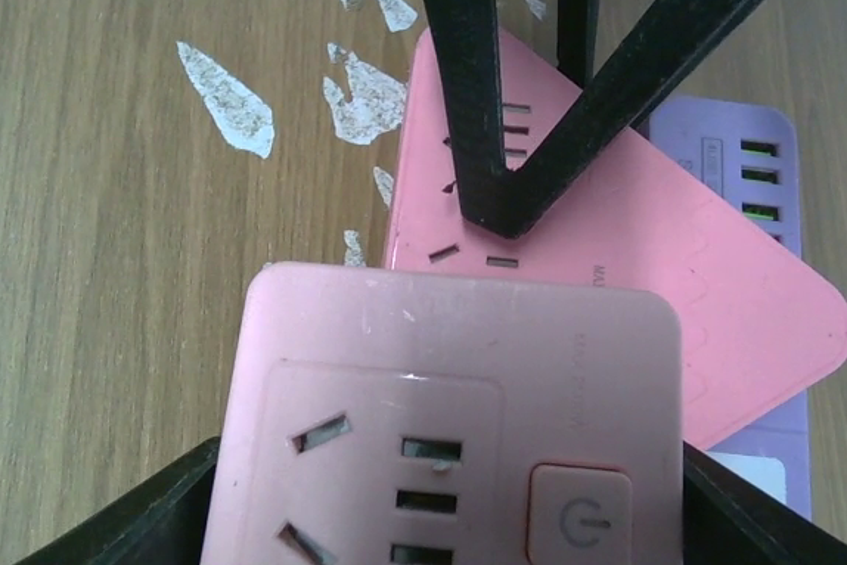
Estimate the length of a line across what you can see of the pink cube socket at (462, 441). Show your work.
Real size ≈ 5.8 cm
Edge pixels: (223, 441), (680, 441)
Size in pixels = 680 - 223 = 457 px
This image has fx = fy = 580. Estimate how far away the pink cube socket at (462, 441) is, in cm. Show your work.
Distance from the camera = focal length · real size / size in pixels = 580 · 5.8 / 457 = 7.4 cm
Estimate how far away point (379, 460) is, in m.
0.07
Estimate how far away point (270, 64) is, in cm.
16.5
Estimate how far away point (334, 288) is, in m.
0.08
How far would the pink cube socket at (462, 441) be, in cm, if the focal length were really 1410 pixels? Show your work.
Distance from the camera = focal length · real size / size in pixels = 1410 · 5.8 / 457 = 17.9 cm
